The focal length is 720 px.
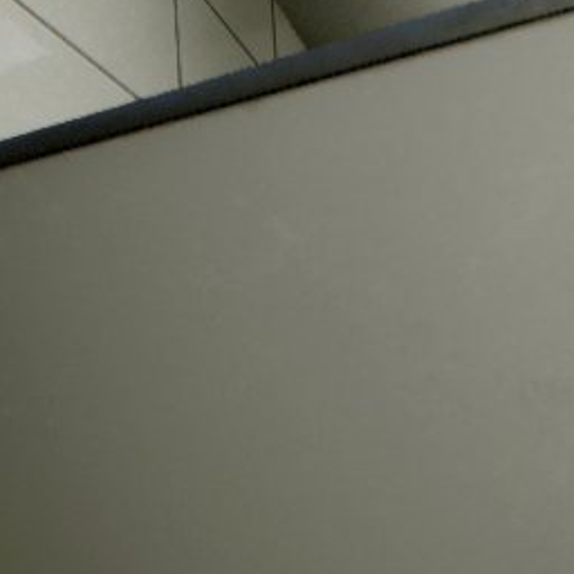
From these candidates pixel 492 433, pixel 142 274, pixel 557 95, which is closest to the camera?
pixel 492 433

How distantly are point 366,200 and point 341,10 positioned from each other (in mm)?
2558

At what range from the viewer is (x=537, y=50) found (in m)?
0.76

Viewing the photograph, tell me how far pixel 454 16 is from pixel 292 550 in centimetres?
56

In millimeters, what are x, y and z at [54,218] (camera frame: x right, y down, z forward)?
(-295, -79, 923)

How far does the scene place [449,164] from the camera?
30.0 inches

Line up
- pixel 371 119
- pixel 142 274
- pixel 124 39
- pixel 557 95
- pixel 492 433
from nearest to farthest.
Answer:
pixel 492 433
pixel 557 95
pixel 371 119
pixel 142 274
pixel 124 39

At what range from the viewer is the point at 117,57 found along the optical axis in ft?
5.90

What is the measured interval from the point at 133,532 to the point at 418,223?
469 millimetres

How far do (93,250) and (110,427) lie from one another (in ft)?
0.72

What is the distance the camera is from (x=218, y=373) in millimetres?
804

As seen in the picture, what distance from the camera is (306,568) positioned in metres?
0.72

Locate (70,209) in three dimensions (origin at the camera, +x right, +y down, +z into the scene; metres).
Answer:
(-0.27, -0.09, 0.92)

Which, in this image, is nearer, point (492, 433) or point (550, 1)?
point (492, 433)

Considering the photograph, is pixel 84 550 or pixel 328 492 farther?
pixel 84 550

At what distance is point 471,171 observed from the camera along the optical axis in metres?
0.75

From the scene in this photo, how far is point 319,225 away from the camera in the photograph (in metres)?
0.80

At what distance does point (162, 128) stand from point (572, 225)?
467mm

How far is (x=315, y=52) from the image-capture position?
0.83m

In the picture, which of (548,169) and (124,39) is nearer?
(548,169)

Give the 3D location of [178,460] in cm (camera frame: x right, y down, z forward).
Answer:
(-13, 20, 80)

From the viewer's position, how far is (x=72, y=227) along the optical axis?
91 centimetres
